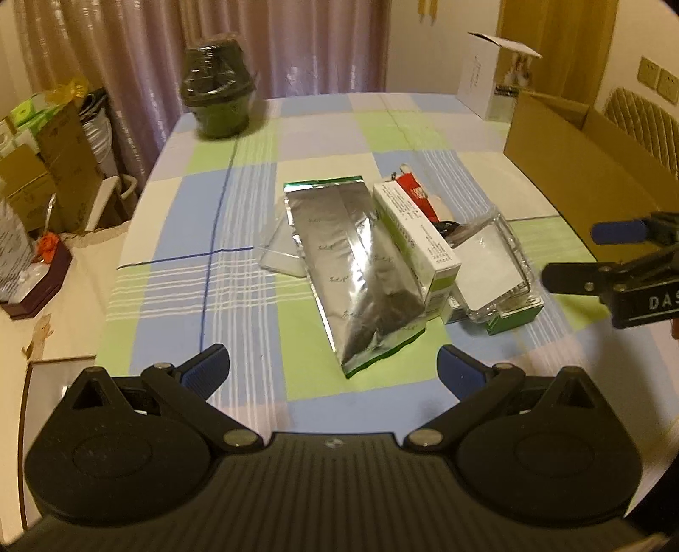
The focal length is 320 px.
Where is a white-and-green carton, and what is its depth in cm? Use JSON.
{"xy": [413, 235], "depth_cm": 25.0}
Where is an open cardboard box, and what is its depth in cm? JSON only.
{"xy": [582, 170], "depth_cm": 31.4}
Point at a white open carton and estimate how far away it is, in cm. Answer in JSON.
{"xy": [488, 80], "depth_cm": 51.1}
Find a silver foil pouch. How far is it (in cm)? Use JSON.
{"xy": [356, 272], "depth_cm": 25.3}
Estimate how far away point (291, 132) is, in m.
0.506
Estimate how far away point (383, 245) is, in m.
0.255
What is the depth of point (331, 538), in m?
0.036
